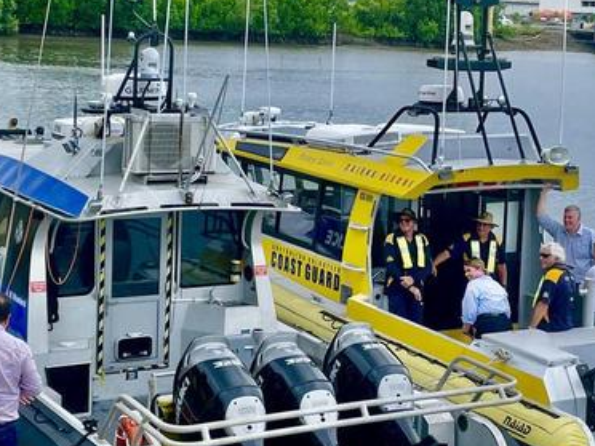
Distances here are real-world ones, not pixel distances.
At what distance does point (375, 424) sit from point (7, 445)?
9.49 feet

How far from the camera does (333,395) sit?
9.09m

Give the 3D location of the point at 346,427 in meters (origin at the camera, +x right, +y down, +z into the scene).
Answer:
(0.33, 1.41, 9.36)

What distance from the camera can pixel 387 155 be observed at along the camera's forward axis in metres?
12.8

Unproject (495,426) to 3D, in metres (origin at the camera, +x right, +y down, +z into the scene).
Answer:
(1.49, 1.54, 10.23)

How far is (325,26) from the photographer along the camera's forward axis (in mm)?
78400

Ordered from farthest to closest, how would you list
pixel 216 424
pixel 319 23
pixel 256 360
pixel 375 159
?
1. pixel 319 23
2. pixel 375 159
3. pixel 256 360
4. pixel 216 424

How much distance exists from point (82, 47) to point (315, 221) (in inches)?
2071

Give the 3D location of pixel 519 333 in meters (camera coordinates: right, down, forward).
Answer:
(1.82, 0.91, 11.10)

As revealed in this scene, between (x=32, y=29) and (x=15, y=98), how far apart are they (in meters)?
35.7

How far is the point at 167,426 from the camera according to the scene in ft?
26.7

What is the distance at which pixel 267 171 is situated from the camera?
48.9ft

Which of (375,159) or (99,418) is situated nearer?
(99,418)

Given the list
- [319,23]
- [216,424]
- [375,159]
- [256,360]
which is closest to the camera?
[216,424]

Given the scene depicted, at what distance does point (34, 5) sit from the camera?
74481 millimetres

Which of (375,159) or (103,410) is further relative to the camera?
(375,159)

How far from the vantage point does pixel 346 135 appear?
1438cm

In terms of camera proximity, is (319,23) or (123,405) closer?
(123,405)

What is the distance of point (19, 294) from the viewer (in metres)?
10.3

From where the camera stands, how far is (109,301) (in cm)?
1046

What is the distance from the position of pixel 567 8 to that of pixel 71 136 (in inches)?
230

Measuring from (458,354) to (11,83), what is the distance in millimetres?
34729

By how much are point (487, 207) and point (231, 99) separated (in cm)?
2783
